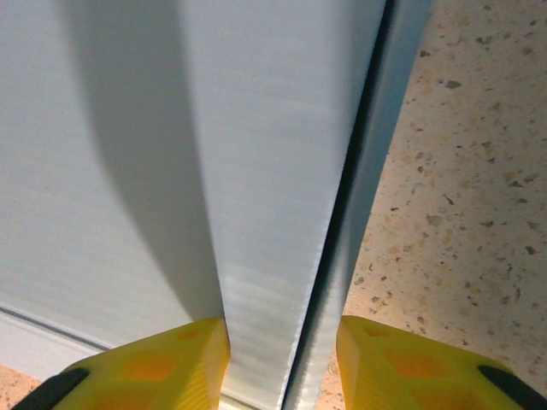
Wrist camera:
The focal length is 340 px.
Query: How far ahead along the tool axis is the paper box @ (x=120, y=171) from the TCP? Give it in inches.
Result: 0.8 inches.
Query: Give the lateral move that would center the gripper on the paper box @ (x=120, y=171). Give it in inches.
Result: Left 1.8 inches.
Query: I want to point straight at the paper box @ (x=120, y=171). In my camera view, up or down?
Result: Up.
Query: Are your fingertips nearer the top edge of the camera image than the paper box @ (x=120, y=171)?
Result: No.
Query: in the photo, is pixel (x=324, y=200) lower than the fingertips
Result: No.
